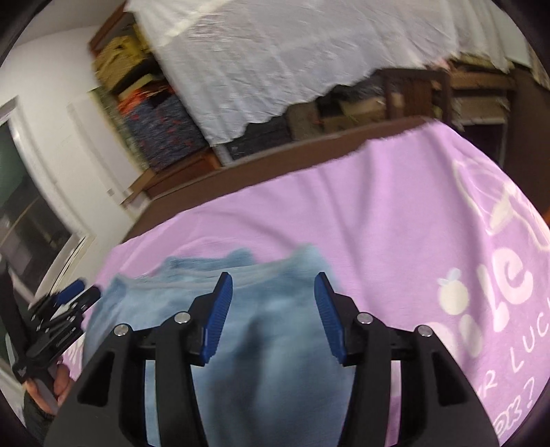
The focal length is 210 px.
Please tell me the depth of the point at <148, 141> as seen from the camera.
A) 21.9 inches
B) 10.2 inches
C) 46.7 inches
Answer:
C) 46.7 inches
distance from the point at <386, 277> to the point at <438, 152>?
A) 9.9 inches
B) 19.0 inches
Answer:
A) 9.9 inches
Which has the larger depth value, the point at <386, 277> or the point at <367, 100>?
A) the point at <386, 277>
B) the point at <367, 100>
Answer:
B) the point at <367, 100>
What's the camera depth reading for the point at <403, 323>?
A) 5.2 inches
B) 10.0 inches
Answer:
A) 5.2 inches
